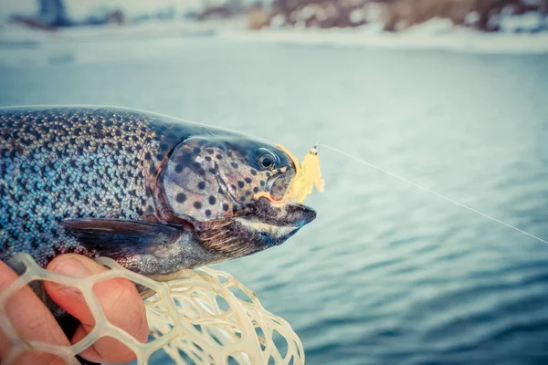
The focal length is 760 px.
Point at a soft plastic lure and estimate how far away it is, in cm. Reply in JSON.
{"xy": [301, 178], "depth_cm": 38.6}
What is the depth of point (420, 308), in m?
0.493
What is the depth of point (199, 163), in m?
0.372
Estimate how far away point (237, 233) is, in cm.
37.0
